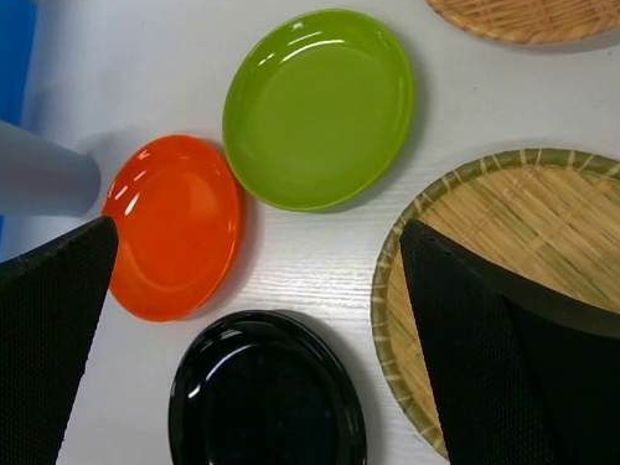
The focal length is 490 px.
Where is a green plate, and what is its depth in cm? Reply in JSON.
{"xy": [319, 107], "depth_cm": 35.8}
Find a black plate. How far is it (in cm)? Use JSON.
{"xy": [263, 396], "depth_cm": 32.7}
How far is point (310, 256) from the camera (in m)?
0.340
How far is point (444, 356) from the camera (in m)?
0.110
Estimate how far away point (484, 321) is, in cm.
8.9
